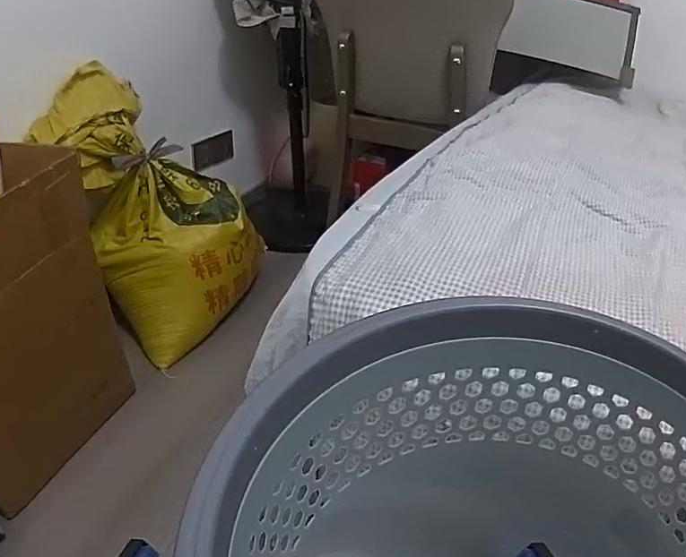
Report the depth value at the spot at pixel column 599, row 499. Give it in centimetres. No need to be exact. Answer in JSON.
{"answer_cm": 28}
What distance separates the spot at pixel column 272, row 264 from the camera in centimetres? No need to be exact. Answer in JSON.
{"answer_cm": 152}
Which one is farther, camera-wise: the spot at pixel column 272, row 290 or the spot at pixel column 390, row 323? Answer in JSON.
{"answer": "spot at pixel column 272, row 290"}
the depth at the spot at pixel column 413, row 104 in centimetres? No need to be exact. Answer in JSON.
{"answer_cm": 125}
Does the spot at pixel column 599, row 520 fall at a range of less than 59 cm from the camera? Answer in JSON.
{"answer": true}
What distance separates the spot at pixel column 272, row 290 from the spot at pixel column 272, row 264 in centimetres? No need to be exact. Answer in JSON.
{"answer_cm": 13}
